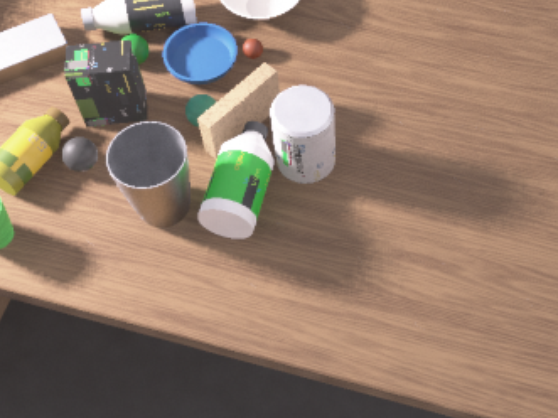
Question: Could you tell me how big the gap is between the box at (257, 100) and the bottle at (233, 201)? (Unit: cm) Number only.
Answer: 0.7

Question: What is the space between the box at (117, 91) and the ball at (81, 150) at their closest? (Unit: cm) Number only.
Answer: 3.4

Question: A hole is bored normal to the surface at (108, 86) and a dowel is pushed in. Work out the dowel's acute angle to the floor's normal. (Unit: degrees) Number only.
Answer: 90

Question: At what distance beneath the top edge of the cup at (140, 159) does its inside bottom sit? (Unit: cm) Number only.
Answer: 11.1

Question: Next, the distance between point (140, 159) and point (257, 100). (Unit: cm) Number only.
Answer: 16.1

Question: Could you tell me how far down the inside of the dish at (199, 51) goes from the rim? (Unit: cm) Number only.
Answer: 1.6

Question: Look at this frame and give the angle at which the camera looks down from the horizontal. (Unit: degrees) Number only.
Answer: 60

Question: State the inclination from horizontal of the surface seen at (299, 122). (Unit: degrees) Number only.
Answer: 0

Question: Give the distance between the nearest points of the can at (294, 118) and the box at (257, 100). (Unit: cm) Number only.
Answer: 4.5

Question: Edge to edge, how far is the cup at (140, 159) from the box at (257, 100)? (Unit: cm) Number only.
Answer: 4.6

